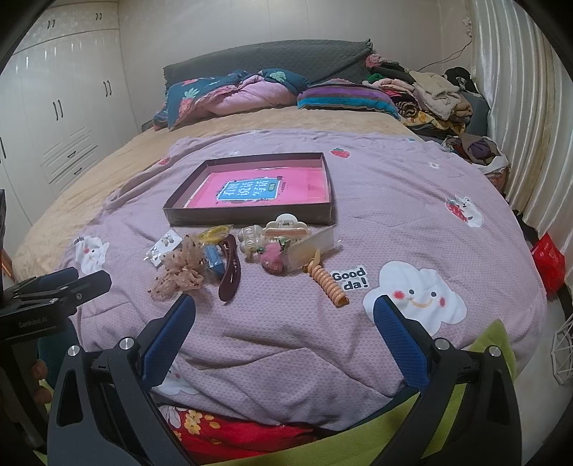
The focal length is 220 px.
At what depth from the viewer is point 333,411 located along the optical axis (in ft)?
0.624

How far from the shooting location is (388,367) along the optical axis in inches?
7.38

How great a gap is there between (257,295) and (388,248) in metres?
0.192

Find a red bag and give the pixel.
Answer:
[548,258]

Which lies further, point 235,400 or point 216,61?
point 216,61

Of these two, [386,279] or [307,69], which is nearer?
[386,279]

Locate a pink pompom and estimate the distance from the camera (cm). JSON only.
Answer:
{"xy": [272, 260], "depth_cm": 27.2}

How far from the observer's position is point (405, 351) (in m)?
0.074

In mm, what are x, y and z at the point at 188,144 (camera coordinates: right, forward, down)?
(-370, 735, -352)

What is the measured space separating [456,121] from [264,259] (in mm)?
1922

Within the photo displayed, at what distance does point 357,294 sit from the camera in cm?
24.8

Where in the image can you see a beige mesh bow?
[179,269]

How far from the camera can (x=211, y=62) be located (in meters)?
1.618

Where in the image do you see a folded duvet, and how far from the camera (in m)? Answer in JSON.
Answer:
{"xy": [233, 97], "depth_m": 1.188}

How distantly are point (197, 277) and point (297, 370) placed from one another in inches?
6.24

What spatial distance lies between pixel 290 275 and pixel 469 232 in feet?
1.123

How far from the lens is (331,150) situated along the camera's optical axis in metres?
0.586

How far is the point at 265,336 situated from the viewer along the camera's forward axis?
219 mm

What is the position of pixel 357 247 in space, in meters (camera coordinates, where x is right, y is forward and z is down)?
(0.104, 0.302, 0.016)

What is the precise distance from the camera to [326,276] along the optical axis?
0.261m

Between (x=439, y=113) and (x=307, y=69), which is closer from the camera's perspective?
(x=439, y=113)

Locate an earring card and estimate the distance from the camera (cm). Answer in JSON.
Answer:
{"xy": [163, 247], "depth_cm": 32.0}

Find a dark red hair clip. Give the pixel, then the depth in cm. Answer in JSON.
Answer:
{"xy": [229, 272], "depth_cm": 26.8}
